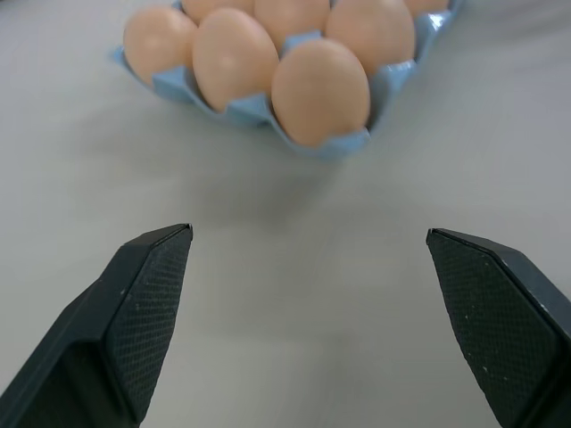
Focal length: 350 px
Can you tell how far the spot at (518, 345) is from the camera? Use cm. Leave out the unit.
6.4

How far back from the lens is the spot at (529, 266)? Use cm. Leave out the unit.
7.0

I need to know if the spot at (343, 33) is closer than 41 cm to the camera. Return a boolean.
true

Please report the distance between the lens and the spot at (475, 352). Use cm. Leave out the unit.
7.6

